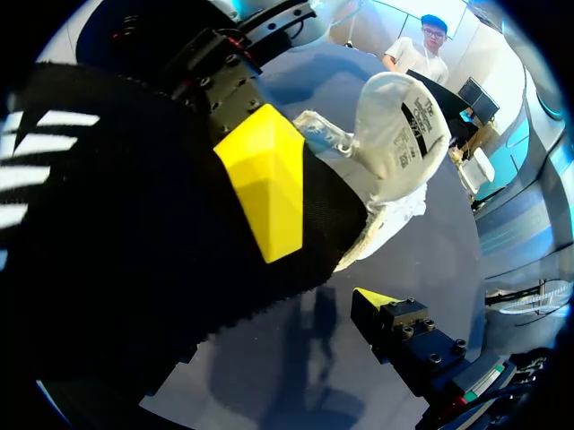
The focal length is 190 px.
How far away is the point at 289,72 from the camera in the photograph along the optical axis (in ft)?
1.18

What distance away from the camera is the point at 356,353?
0.528 feet

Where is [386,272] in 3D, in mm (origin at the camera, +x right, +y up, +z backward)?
(121, -64, -199)

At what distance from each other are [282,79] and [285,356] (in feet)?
1.60

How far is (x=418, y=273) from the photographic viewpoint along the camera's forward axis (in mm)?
201

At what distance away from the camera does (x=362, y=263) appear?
20.1 centimetres

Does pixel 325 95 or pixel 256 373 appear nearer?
pixel 256 373

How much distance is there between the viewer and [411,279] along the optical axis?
0.651 ft

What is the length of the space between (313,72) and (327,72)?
46 mm

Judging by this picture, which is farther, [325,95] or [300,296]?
[325,95]

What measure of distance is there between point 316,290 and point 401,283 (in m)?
0.11

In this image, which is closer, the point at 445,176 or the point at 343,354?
the point at 343,354

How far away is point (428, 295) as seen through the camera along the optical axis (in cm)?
19.1

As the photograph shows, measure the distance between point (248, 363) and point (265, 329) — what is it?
0.04m

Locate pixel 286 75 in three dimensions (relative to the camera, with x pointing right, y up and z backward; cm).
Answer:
(0.3, 33.4, -34.8)

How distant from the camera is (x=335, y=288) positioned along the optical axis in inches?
7.43

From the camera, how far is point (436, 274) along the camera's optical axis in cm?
20.3
